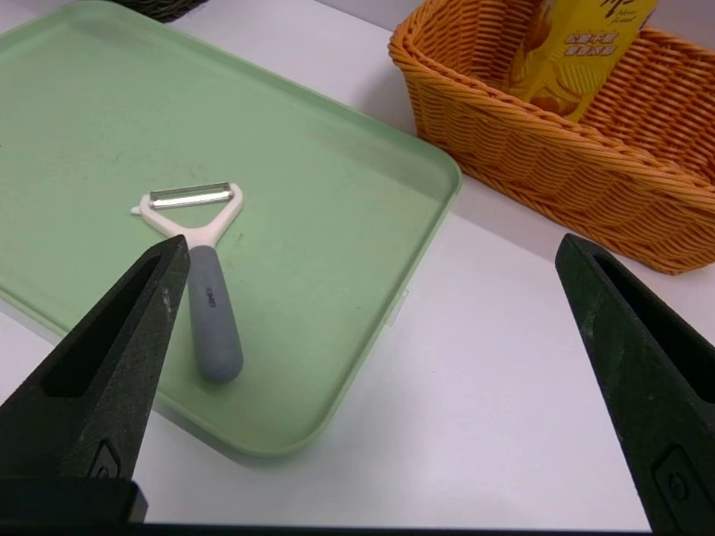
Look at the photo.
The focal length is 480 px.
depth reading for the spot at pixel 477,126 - 13.1 in.
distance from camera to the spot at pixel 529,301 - 12.7 in.
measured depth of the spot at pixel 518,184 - 14.5 in.
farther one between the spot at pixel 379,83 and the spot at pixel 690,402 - The spot at pixel 379,83.
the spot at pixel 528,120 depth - 11.7 in.
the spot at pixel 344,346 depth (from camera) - 10.8 in.
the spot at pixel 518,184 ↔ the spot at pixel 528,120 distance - 3.1 in.
